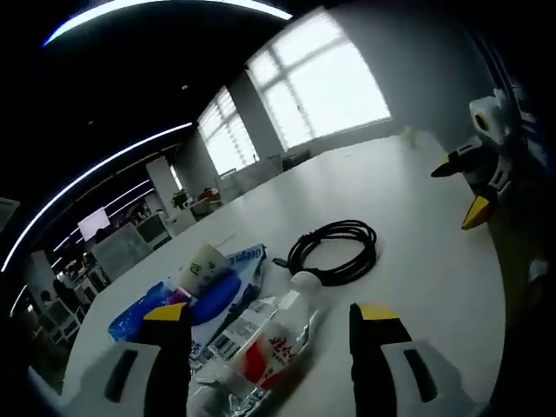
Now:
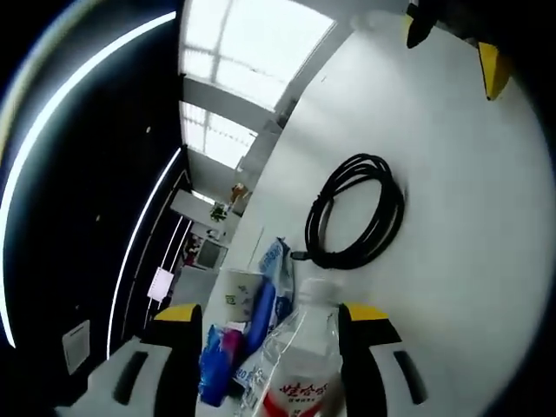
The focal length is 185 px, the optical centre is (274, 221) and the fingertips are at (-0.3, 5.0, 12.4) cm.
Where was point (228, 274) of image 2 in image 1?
[207, 246]
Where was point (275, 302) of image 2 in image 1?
[245, 288]
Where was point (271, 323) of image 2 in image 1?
[234, 302]
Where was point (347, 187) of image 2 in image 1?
[335, 237]
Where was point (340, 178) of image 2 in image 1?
[334, 229]
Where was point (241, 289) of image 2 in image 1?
[210, 266]
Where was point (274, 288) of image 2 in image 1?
[240, 280]
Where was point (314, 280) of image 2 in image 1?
[309, 274]
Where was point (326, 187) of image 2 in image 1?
[320, 230]
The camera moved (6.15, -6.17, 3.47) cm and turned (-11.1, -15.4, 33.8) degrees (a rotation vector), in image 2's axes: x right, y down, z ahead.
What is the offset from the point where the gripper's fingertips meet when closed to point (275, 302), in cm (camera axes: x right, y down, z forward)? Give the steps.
In image 1: (245, 288)
Lens distortion: small
Corrected for the turn = (245, 288) rotated by (11.1, 15.4, -33.8) degrees = (323, 243)
Parallax in y = 243 − 302 = -59 px
Pixels from centre = 243 − 221 = 22 px
Depth = (focal length × move down − pixels from centre × move ahead) ÷ parallax = (185 × (-6.17) − 22 × 3.47) ÷ (-59) = (-1141.45 − 76.34) ÷ (-59) = -1217.79 ÷ (-59) = 20.6 cm
Right of the camera ≈ 0.2 cm
Down from the camera ≈ 9.8 cm
Offset = (right, down, depth) − fingertips = (0.2, 9.8, 20.6) − (-0.3, 5.0, 12.4) = (0.5, 4.8, 8.2) cm
Between the fingers? no
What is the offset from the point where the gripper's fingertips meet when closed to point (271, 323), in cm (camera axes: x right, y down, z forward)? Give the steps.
In image 1: (234, 302)
Lens distortion: too large to triangulate
Depth ≈ 18.7 cm
Right of the camera ≈ -0.3 cm
Down from the camera ≈ 11.7 cm
Offset = (right, down, depth) − fingertips = (-0.3, 11.7, 18.7) − (-0.3, 5.0, 12.4) = (0.0, 6.7, 6.3) cm
Between the fingers? no
